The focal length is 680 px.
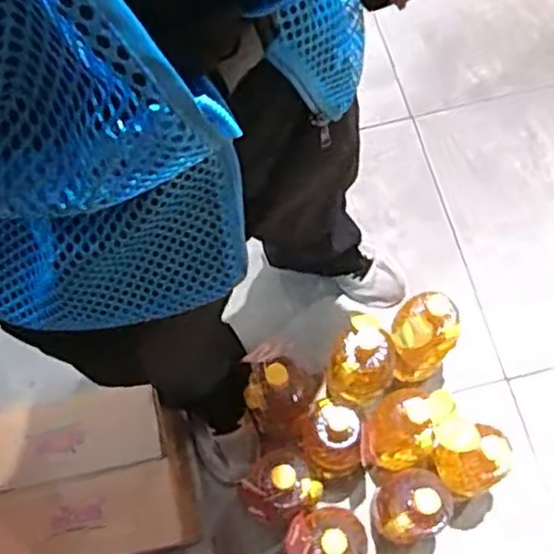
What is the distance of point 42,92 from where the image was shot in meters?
0.280

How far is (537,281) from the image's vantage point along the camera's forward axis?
138.6 centimetres

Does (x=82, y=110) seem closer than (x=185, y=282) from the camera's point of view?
Yes

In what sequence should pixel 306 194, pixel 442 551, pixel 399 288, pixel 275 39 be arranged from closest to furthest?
pixel 275 39, pixel 306 194, pixel 442 551, pixel 399 288

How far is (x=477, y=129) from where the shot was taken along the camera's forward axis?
1.499 metres

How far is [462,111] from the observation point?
152.4 centimetres

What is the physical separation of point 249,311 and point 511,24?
36.76 inches

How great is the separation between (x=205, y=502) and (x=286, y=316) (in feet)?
1.283

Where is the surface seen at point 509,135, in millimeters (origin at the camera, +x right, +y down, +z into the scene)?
(505, -307, 1495)

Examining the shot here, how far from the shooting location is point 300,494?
1.019 m

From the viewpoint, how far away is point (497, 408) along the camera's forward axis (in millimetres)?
1315

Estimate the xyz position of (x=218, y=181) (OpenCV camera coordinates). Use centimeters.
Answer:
(-3.6, -5.8, 42.2)

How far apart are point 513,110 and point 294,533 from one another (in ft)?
3.383

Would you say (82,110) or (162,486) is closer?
(82,110)

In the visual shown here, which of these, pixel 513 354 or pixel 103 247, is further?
pixel 513 354

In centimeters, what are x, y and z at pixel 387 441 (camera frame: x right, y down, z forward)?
(17.6, 26.3, 108.1)

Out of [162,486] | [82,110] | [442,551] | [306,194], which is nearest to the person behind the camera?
[82,110]

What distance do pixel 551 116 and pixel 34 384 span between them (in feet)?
4.021

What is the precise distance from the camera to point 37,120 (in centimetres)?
28.8

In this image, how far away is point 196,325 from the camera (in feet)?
2.445

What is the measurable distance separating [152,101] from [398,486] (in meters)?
0.898

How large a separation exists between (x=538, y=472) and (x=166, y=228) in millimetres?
1065

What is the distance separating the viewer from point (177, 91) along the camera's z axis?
9.50 inches
